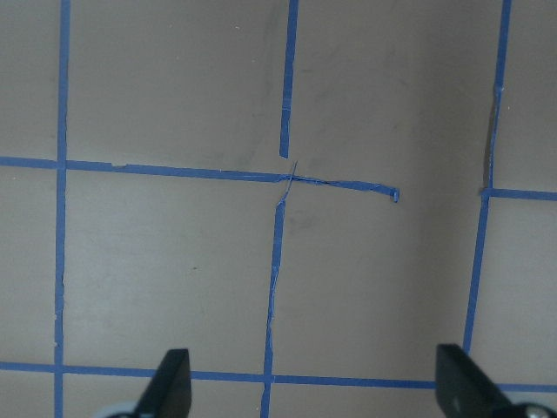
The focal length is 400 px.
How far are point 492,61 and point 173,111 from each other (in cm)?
36.2

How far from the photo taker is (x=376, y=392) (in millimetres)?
490

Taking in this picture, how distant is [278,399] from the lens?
0.486 meters

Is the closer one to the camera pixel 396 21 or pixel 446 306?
pixel 396 21

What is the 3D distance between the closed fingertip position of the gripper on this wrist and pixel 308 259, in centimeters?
31.0

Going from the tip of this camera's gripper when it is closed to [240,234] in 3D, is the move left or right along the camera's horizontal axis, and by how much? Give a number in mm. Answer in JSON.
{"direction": "left", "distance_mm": 57}

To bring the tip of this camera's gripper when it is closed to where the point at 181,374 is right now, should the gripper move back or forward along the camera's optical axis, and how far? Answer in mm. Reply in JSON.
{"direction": "back", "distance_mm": 27}

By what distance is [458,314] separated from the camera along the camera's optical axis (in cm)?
48.4

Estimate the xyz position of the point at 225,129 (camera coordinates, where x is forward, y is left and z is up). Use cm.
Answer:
(45.2, 6.0, 9.1)

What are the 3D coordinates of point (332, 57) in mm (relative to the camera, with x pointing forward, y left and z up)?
(448, -58, 170)

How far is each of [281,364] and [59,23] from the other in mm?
457

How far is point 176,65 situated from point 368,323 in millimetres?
368

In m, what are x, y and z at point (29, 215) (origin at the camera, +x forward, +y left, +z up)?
(0.452, 0.281, -0.005)

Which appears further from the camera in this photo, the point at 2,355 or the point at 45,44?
the point at 2,355

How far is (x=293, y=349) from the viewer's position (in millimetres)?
480

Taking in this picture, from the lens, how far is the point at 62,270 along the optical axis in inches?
18.08

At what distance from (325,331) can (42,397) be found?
0.342 m

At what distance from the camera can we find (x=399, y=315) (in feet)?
1.578

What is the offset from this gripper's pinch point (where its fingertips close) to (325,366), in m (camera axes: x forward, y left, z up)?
(0.323, -0.042, -0.128)

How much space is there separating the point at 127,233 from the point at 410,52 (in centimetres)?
37.8

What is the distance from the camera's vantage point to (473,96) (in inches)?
18.03

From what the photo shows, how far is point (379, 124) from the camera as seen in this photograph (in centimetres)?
45.8

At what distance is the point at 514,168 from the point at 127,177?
44.4 centimetres

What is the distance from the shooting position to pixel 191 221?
0.460 meters

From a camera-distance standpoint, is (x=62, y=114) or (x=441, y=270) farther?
(x=441, y=270)
